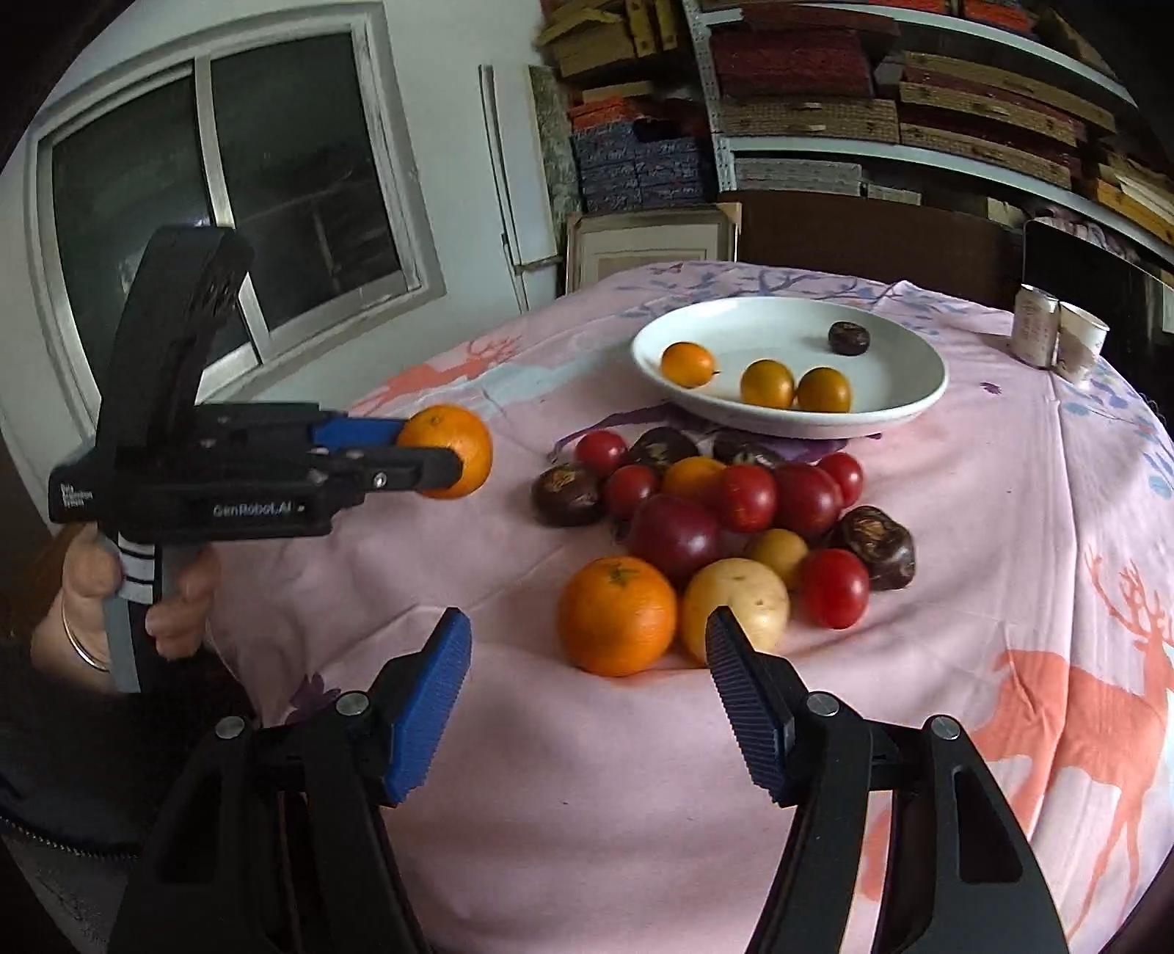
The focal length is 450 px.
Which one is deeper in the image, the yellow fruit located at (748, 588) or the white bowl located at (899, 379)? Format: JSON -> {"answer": "white bowl"}
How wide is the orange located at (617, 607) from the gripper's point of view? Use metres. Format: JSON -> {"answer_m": 0.042}
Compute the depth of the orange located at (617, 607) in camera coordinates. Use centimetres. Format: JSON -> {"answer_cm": 15.0}
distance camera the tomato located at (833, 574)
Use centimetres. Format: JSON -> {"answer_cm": 15.4}
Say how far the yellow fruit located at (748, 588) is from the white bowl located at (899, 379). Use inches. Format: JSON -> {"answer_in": 10.7}
